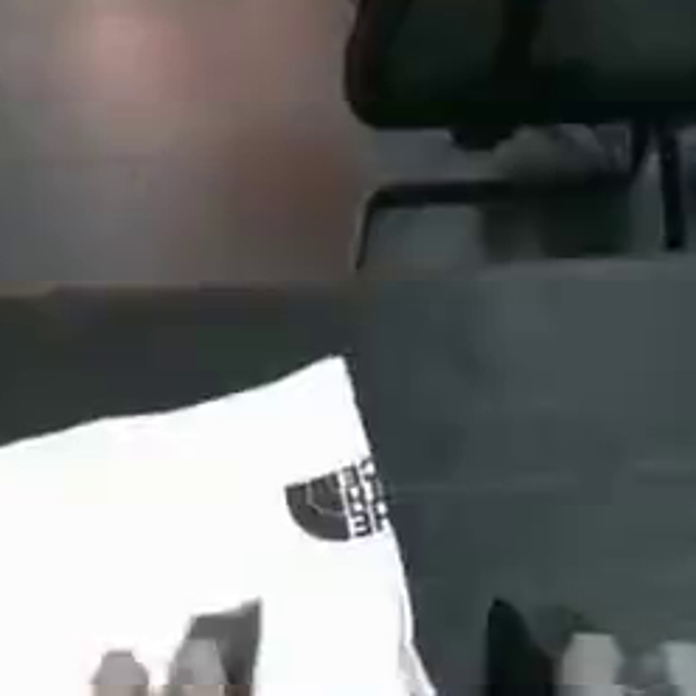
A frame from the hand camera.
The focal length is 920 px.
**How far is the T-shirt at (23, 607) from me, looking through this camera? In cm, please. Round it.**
25 centimeters from the camera.

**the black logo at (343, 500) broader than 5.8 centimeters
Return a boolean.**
false

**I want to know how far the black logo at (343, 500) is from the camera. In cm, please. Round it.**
Approximately 26 centimeters.

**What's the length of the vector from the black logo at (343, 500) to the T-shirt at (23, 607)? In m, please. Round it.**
0.09 meters or so.

